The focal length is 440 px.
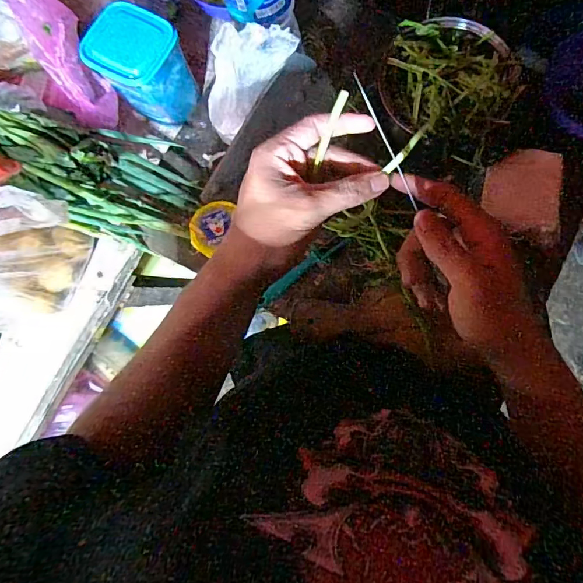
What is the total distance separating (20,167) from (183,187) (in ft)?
0.625

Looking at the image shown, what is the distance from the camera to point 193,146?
26.50 inches

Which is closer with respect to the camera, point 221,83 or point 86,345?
point 221,83

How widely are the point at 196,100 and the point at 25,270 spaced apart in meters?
0.328

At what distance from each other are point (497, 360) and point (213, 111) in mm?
496

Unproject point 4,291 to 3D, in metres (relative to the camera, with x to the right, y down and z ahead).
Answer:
(-0.359, -0.008, 0.620)

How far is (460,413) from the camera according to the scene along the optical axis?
20.99 inches

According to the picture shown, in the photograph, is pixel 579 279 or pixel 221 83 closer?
pixel 221 83

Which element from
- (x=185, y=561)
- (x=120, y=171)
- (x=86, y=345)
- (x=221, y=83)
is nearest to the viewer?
(x=185, y=561)

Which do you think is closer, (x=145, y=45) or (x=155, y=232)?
(x=145, y=45)

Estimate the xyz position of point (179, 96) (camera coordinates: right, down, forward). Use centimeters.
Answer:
(-15.7, -28.3, 62.1)

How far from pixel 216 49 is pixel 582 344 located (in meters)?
1.355

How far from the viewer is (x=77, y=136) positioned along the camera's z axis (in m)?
0.572

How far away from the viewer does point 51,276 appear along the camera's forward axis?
0.639 metres

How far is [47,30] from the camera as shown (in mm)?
510

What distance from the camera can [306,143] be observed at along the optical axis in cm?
32.1

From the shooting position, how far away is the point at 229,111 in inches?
21.14

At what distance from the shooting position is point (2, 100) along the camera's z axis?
56.5cm

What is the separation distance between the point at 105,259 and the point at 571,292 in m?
1.299

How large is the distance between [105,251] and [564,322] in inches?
50.87

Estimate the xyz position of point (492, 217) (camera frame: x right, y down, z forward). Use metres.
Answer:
(0.282, -0.105, 0.568)

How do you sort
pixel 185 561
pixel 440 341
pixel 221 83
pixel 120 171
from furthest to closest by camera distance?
1. pixel 120 171
2. pixel 440 341
3. pixel 221 83
4. pixel 185 561

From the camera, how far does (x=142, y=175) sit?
64.4 centimetres
